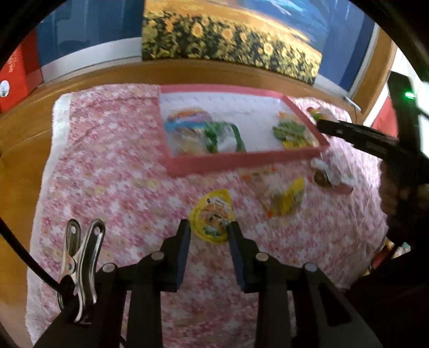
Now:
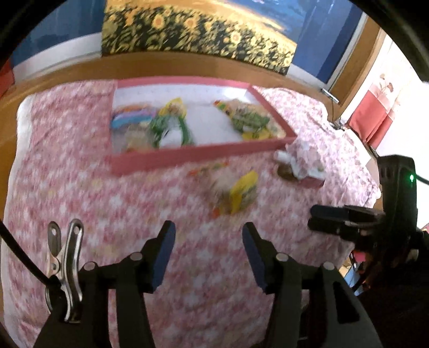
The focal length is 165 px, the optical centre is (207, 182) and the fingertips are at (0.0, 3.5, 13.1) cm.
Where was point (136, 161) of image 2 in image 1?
[191, 164]
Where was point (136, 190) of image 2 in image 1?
[194, 191]
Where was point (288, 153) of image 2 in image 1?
[323, 161]
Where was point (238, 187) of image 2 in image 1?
[290, 191]
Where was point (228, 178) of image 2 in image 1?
[278, 182]
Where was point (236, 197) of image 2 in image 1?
[288, 200]
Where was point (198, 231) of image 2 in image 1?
[254, 230]
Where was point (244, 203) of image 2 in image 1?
[293, 206]
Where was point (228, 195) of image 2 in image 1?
[279, 198]
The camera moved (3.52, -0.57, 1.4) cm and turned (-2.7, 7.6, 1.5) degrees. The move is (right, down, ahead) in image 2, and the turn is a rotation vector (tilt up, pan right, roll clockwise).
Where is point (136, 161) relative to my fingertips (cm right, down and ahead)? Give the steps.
Same point in image 1: (191, 164)
Lens distortion: too large to triangulate
Depth by eye: about 15.2 cm
Right of the camera: about -7.1 cm
Down from the camera: about -2.1 cm
Offset = (right, down, depth) - fingertips = (-7.1, -2.1, 15.2) - (0.0, 3.5, 13.1) = (-7.1, -5.6, 2.1) cm
Between the fingers? no
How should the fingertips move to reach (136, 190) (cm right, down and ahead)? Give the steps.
Same point in image 1: (194, 191)
Lens distortion: too large to triangulate
Depth by eye: about 15.2 cm
Right of the camera: about -7.0 cm
Down from the camera: about 0.8 cm
Offset = (right, down, depth) - fingertips = (-7.0, 0.8, 15.2) - (0.0, 3.5, 13.1) = (-7.0, -2.7, 2.1) cm
Between the fingers? no
